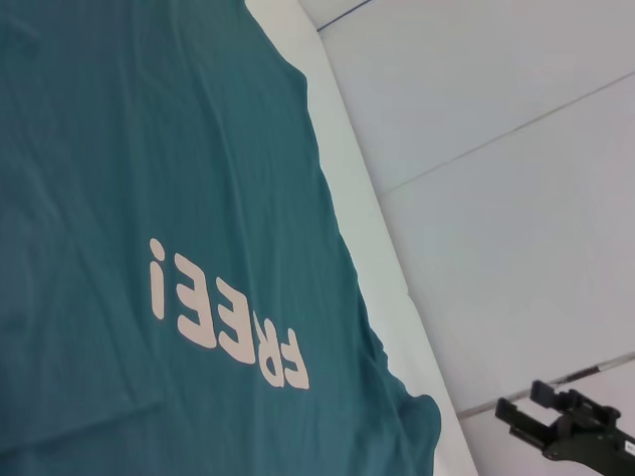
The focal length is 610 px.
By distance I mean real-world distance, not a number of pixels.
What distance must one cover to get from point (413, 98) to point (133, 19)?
29.04 inches

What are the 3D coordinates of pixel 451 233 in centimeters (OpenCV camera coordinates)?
(21.9, -0.7, 100.4)

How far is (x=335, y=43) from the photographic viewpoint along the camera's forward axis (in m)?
1.206

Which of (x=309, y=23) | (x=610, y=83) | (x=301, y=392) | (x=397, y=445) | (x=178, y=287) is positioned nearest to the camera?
(x=178, y=287)

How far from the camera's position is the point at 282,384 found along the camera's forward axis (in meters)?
0.408

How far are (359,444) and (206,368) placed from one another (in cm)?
19.4

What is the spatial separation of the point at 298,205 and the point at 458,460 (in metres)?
0.404

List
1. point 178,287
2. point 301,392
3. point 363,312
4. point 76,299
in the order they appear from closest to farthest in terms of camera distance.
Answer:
point 76,299 < point 178,287 < point 301,392 < point 363,312

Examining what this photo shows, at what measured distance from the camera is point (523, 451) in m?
0.851

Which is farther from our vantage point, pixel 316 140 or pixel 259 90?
pixel 316 140

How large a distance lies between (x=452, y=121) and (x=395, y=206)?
17.6cm

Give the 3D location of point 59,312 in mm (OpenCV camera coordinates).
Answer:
(-103, 30, 245)

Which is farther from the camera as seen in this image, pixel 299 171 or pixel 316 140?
pixel 316 140

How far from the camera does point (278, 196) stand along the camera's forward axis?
56.6cm

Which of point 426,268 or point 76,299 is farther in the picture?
point 426,268

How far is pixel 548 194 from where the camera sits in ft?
3.148

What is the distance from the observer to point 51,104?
0.993ft

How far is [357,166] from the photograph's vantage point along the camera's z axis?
1.008 meters

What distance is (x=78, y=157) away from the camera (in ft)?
1.001

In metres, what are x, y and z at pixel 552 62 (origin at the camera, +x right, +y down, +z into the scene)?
(0.382, -0.286, 1.016)

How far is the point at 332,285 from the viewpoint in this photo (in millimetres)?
599

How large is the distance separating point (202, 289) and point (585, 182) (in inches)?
29.79

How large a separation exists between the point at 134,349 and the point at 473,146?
0.854 m
